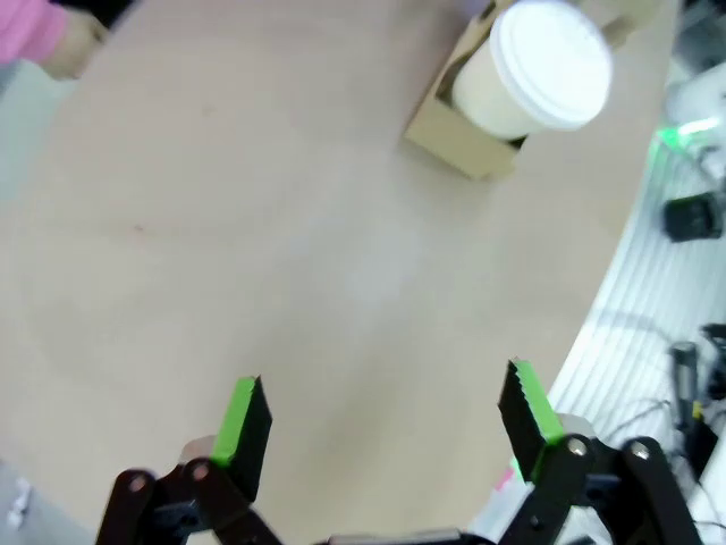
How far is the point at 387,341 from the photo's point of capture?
37.3 centimetres

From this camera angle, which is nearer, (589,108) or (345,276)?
(589,108)

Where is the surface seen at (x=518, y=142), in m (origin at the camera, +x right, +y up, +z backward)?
(0.124, 0.108, -0.300)

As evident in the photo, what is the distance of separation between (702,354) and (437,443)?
2.151 ft

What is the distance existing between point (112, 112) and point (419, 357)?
387 millimetres

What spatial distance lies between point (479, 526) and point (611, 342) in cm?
35.3

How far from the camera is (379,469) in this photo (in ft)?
1.213

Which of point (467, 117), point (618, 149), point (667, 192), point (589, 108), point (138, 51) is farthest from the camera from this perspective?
point (667, 192)

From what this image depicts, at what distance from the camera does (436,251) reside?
381 mm

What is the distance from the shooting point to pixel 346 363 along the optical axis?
367 mm

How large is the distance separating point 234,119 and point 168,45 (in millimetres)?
121

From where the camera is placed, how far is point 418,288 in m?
0.378

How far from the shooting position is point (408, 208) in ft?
1.240

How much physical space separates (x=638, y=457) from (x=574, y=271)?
36.6 cm

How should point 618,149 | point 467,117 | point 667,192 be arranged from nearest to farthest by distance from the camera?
point 467,117
point 618,149
point 667,192

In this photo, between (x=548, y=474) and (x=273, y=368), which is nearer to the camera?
(x=548, y=474)

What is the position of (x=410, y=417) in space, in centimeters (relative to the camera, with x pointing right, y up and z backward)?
(4.5, -13.2, -37.5)

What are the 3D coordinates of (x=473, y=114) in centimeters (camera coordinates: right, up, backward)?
(8.2, 12.2, -28.2)

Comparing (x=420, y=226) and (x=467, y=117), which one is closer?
(x=467, y=117)

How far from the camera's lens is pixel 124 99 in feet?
1.104

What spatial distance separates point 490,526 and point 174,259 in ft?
1.783

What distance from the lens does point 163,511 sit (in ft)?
0.274

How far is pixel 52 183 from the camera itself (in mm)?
324
